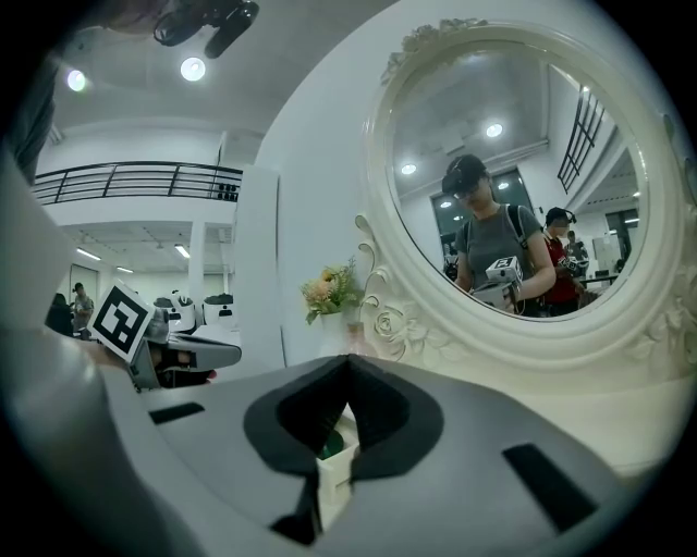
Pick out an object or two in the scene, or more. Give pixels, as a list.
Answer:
- box (335, 469)

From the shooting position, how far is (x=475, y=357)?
180mm

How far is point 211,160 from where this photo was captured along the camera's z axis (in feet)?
8.054

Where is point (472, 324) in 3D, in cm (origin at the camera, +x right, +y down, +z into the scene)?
(15.9, 6.3, 17.8)

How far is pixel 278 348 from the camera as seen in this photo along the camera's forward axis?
2.893ft

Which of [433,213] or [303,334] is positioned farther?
[303,334]

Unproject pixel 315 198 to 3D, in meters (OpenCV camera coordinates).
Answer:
(-0.126, -0.294, 0.584)

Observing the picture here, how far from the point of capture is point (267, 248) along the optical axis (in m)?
0.929

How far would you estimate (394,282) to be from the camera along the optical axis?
28.2 centimetres

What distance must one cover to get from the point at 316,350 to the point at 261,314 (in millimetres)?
453

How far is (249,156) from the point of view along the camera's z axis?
2953mm

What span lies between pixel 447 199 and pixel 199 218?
337.4 cm

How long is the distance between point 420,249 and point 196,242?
318.9cm

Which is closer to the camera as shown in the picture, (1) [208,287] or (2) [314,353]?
(2) [314,353]

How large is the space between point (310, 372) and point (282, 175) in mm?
1202

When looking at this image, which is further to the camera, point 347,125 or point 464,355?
point 347,125

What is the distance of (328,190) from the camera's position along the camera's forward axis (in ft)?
1.689

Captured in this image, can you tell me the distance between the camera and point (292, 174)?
31.52 inches
